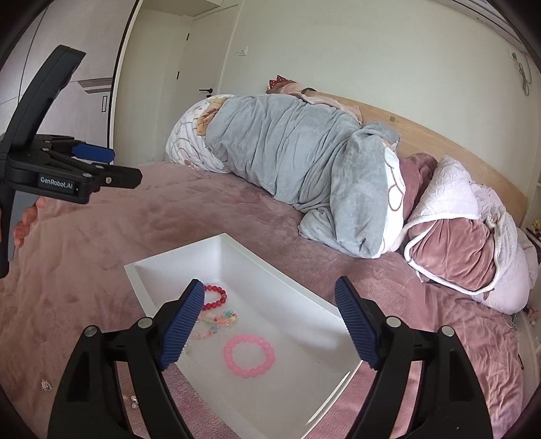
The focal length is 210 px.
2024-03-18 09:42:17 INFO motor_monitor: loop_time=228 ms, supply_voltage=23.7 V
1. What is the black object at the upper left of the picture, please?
Another robotic gripper.
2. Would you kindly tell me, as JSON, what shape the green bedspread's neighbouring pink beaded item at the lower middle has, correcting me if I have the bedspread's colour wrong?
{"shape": "ring", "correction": "The bedspread is dusty pink, not green."}
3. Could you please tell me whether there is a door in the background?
Yes, there is.
4. Would the bed at pixel (101, 236) be farther from the viewpoint than the white tray at pixel (176, 267)? (Y/N)
Y.
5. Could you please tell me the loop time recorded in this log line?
The recorded loop time is 228 ms.
